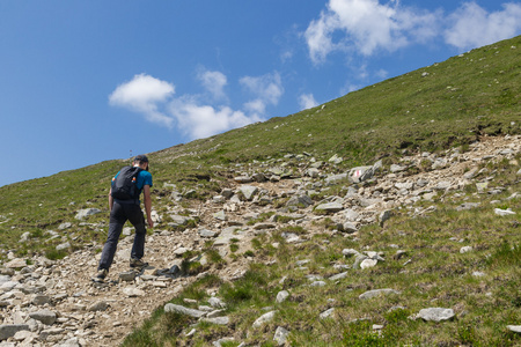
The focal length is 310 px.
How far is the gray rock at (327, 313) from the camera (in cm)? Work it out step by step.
Endpoints: (319, 316), (334, 311)
Real size ≈ 29.9 cm
Size in the image = sqrt((334 - 319)^2 + (316 - 311)^2) = 16 px
Depth = focal length * real size / size in the image = 310 * 29.9 / 16 = 579.3 cm
